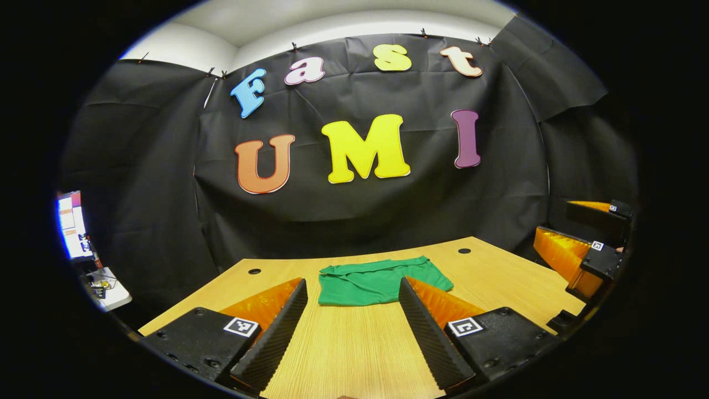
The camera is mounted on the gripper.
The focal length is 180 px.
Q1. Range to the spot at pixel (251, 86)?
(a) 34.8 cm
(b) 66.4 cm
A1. (b)

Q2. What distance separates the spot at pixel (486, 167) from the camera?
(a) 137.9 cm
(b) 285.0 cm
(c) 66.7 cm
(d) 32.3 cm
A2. (c)

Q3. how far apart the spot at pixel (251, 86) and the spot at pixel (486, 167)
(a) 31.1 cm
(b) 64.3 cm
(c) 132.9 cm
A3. (c)

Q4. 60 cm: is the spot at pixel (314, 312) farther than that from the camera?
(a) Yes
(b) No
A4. (b)

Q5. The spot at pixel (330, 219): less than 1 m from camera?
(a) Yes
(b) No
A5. (a)

